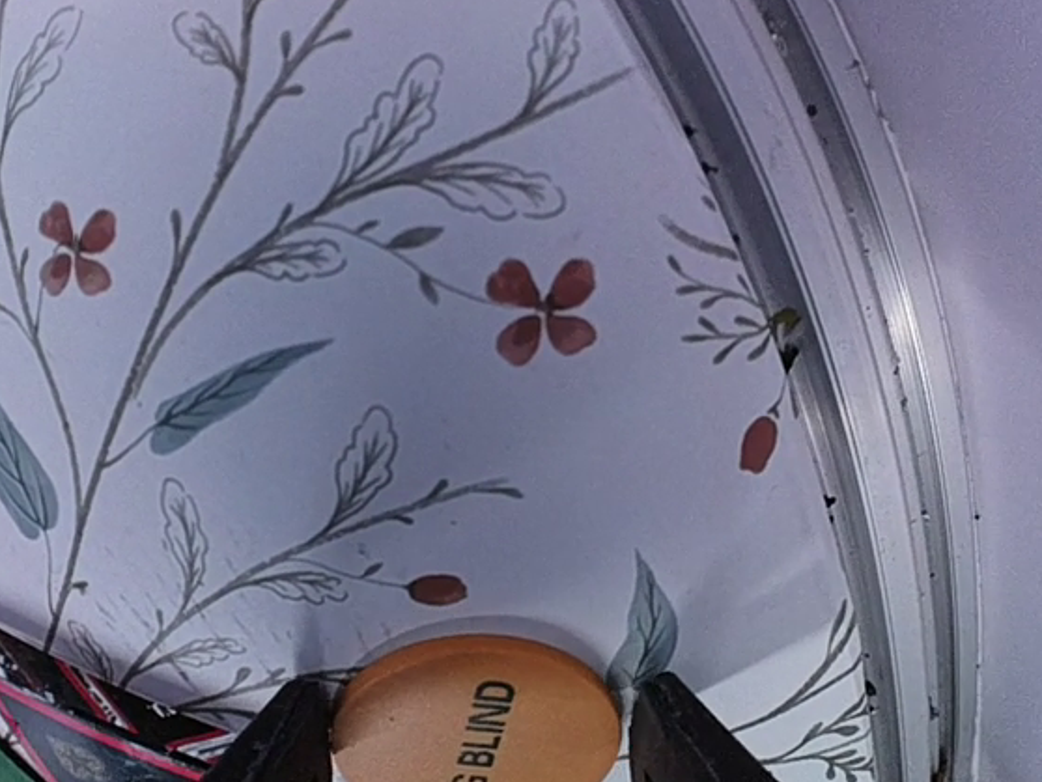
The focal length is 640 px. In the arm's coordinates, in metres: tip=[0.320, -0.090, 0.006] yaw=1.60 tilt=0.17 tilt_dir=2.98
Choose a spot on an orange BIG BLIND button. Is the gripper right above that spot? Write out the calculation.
Orange BIG BLIND button: at (465, 732)
Spot straight below the gripper: (480, 708)
Gap right in the picture ≈ -0.003 m
Gap up in the picture ≈ -0.001 m
Picture right, in the arm's axes = (cos(yaw), sin(yaw)) = (cos(1.60), sin(1.60)) = (-0.029, 1.000)
Picture up, in the arm's axes = (-sin(yaw), cos(yaw)) = (-1.000, -0.029)
Move = gap right × picture right + gap up × picture up = -0.003 × (-0.029, 1.000) + (-0.001) × (-1.000, -0.029) = (0.001, -0.003) m
Goal = tip + move = (0.320, -0.090) + (0.001, -0.003) = (0.321, -0.093) m
Length of the move = √(0.001² + (-0.003)²) = 0.003 m
Lined up (within 0.02 m)? 0.003 < 0.02, so yes
